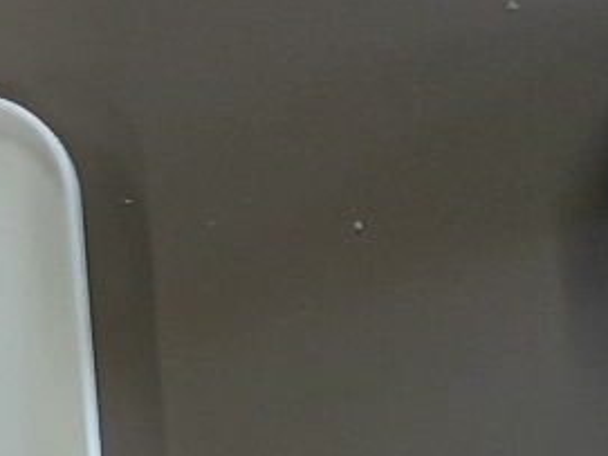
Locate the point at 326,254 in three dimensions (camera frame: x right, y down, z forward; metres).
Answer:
(0.007, 0.008, 0.308)

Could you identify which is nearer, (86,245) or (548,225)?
(548,225)

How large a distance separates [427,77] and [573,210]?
5.7 centimetres

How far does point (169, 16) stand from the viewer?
322mm

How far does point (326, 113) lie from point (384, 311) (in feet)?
0.201

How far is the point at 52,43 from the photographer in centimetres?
32.9

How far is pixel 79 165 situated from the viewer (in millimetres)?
325

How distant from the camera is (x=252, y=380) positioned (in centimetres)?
31.0

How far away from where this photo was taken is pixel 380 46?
1.012 feet

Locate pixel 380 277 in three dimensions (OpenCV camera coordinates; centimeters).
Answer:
(2.2, 1.5, 30.4)

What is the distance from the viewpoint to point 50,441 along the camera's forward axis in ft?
1.050

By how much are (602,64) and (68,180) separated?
0.160 meters

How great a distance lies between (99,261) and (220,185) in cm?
4.5

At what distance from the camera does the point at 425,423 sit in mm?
299

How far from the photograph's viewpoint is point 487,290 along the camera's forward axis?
0.298 meters

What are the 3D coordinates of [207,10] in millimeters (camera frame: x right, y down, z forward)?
(-29, -66, 320)

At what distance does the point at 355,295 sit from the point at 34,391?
0.105m

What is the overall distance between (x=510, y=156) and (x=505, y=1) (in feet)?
0.147

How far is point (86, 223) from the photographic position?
1.062ft

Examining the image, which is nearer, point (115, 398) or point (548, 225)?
point (548, 225)

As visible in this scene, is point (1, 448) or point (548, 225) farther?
point (1, 448)
